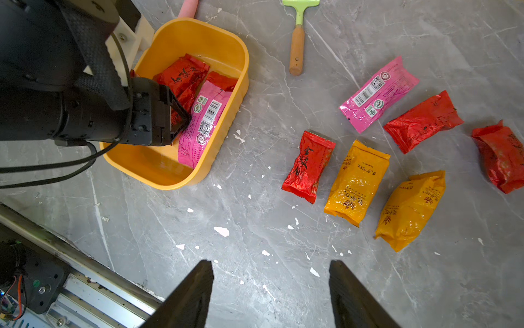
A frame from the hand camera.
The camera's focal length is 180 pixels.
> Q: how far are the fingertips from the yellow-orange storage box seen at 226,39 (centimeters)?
31.9
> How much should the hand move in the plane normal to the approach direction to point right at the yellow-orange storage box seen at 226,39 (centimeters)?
left 6.7 and up 12.4
